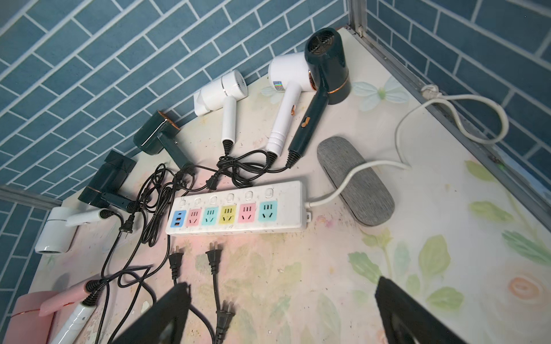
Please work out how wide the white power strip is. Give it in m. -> About 0.081 m
